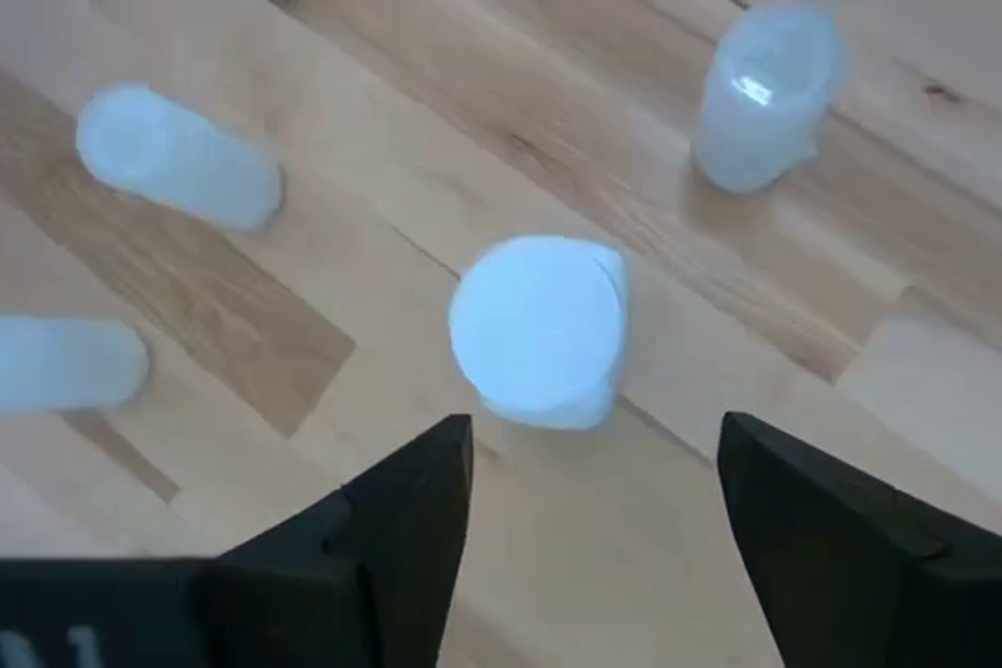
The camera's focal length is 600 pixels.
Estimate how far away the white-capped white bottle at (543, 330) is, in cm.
13.5
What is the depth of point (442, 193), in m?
0.228
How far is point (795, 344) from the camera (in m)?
0.204
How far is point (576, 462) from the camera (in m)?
0.214
